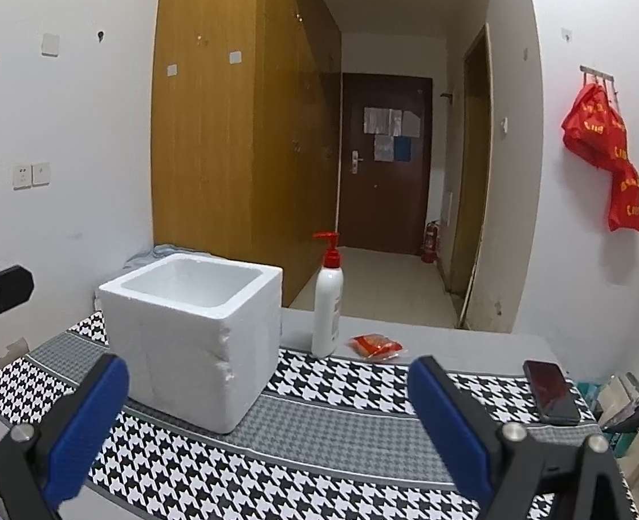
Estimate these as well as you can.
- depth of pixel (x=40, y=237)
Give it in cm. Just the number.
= 101.9
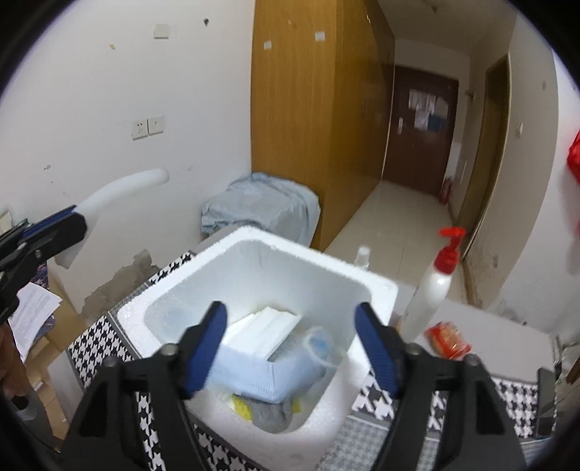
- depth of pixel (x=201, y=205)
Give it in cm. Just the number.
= 127.4
